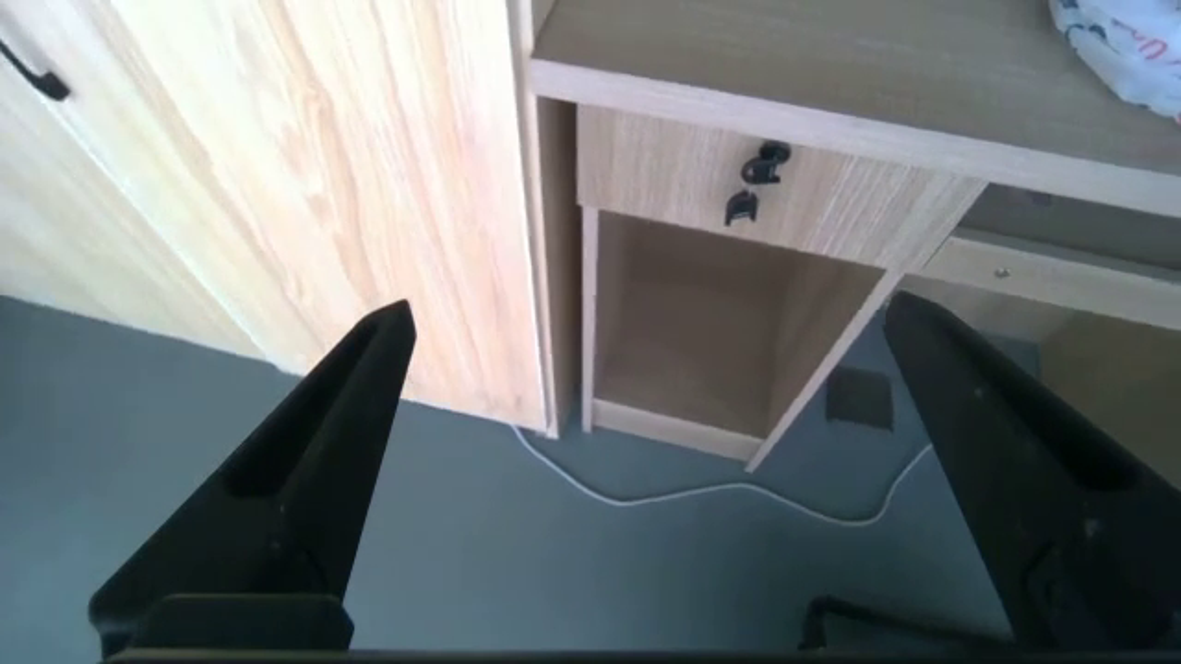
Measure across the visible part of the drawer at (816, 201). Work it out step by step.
Real span ~ 28.8 cm
Edge pixels: (579, 156), (952, 227)
Apparent span = sqrt((952 - 579)**2 + (227 - 156)**2) = 380 px
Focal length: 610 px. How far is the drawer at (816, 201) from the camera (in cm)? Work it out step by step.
Depth = focal length * real span / apparent span = 610 * 28.8 / 380 = 46.2 cm
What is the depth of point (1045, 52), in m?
0.42
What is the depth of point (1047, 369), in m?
1.10
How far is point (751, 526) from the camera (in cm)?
92.5
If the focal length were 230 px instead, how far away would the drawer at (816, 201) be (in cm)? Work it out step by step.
Depth = focal length * real span / apparent span = 230 * 28.8 / 380 = 17.4 cm
